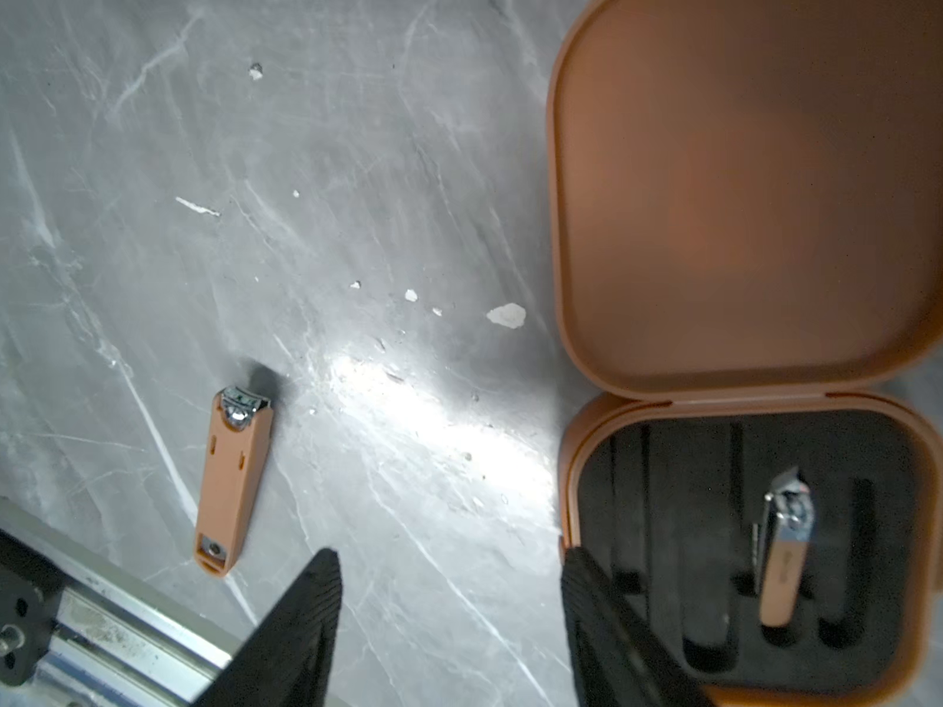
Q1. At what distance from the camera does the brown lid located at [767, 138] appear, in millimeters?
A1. around 110 mm

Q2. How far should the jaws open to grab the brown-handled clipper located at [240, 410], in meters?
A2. around 0.022 m

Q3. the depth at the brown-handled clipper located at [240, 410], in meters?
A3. around 0.155 m

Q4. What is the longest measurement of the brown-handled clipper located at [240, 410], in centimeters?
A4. around 8.2 cm

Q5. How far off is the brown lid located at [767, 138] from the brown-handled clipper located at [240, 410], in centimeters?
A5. around 19.0 cm

